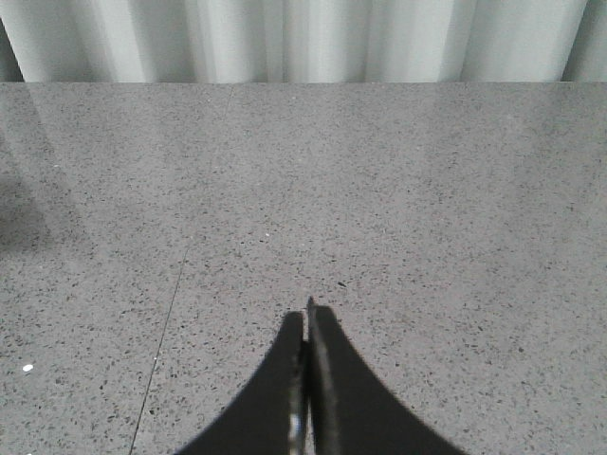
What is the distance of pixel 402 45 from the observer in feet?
2.013

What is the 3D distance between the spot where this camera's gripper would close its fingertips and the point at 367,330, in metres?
0.213

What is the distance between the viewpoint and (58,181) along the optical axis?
45.2 cm

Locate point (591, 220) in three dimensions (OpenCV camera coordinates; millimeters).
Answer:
(254, 3, 411)

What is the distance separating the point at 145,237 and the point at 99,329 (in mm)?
93

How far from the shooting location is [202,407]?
27.8 centimetres

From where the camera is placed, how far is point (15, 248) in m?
0.380

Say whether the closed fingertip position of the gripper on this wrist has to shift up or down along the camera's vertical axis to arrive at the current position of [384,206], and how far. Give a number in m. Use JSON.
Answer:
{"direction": "up", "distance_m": 0.041}

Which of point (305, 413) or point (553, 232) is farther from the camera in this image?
point (553, 232)

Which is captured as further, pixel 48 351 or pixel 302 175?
pixel 302 175

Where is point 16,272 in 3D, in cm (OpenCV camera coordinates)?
(-21.7, 4.3, 36.0)

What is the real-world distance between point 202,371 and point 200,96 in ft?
1.297

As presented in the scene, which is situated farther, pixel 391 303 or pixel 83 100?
pixel 83 100

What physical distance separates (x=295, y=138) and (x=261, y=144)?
0.127 ft

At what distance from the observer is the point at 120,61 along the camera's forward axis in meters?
0.613

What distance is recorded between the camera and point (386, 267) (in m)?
0.365

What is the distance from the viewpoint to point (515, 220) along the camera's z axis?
41.0 cm

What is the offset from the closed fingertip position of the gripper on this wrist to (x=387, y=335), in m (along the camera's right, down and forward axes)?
(0.056, 0.048, 0.200)

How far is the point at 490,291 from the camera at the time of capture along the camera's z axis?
1.140 ft

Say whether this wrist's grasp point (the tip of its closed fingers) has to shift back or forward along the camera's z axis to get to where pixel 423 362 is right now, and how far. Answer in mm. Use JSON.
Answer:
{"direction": "forward", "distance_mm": 184}

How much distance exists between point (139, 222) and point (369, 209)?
0.662 feet

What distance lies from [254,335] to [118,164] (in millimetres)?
257

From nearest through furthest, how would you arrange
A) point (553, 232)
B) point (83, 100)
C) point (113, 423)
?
point (113, 423), point (553, 232), point (83, 100)

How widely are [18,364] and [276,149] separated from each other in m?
0.302

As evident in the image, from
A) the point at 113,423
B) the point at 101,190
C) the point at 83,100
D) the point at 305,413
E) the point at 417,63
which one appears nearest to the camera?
the point at 305,413

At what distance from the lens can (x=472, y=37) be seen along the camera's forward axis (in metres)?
0.624

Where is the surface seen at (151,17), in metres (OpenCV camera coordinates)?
(-0.184, -0.246, 0.581)
